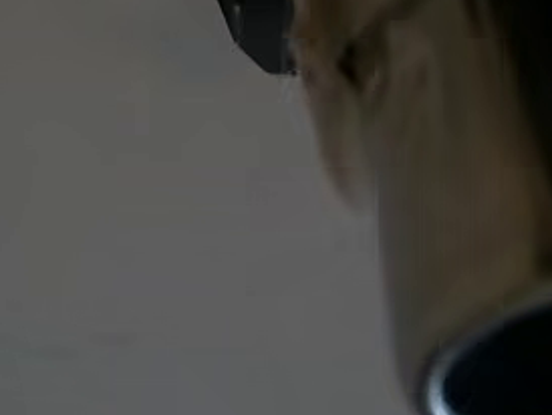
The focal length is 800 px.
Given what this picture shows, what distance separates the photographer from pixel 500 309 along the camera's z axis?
0.050 metres

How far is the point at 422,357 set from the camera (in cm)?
5.4

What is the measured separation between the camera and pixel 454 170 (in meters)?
0.052

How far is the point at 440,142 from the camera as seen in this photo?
0.053 metres

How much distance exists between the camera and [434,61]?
0.054m

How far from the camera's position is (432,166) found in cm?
5.3

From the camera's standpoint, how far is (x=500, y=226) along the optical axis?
0.162ft

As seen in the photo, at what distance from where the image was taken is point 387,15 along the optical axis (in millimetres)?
57

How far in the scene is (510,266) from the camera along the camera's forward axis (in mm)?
49
